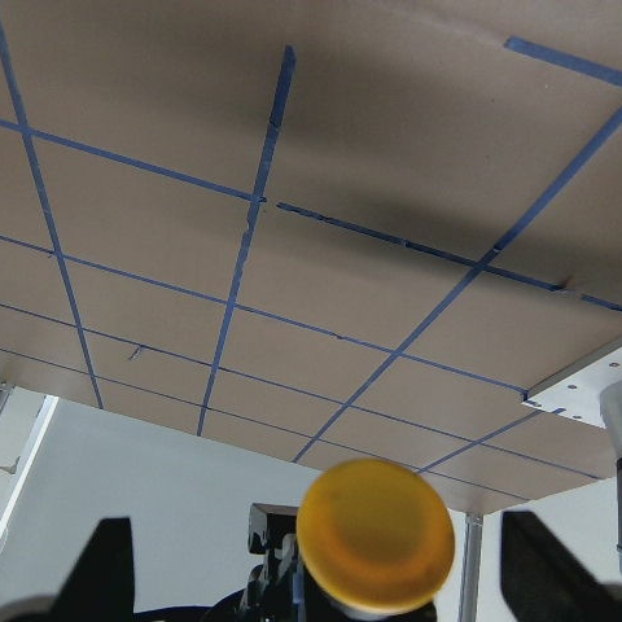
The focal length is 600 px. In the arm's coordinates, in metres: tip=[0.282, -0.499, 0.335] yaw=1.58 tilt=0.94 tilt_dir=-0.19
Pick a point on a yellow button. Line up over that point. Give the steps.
Yellow button: pixel (376, 543)
Going straight down, the gripper lands: above the picture
Offset right in the picture: about 0.015 m
Offset up in the picture: about 0.018 m (measured parallel to the ground, though from here the point appears below the landing spot)
Picture right, in the arm's axes = (cos(yaw), sin(yaw)) = (cos(1.58), sin(1.58)) = (-0.009, 1.000)
Picture up, in the arm's axes = (-sin(yaw), cos(yaw)) = (-1.000, -0.009)
Move = offset right * picture right + offset up * picture up = 0.015 * (-0.009, 1.000) + 0.018 * (-1.000, -0.009) = (-0.018, 0.015) m
Target = tip + move = (0.282, -0.499) + (-0.018, 0.015) = (0.264, -0.484) m
Length of the move = sqrt((-0.018)^2 + 0.015^2) = 0.023 m
Lined up before the move (within 0.02 m)? 0.023 >= 0.02, so no
